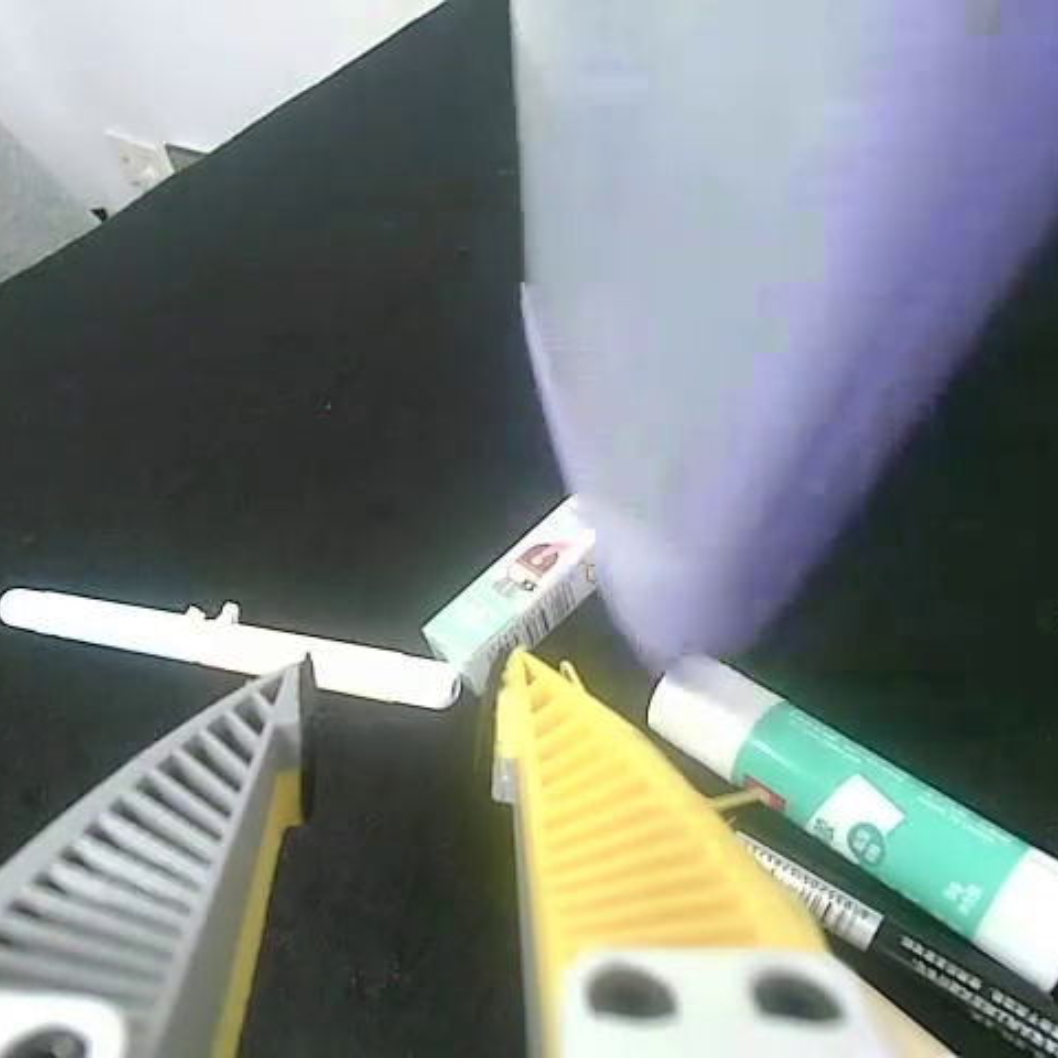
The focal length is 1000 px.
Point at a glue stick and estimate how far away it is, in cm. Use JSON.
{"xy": [1017, 902], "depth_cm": 17.0}
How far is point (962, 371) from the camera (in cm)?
27.9
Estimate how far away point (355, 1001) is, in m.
0.207
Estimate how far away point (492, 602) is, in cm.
24.4
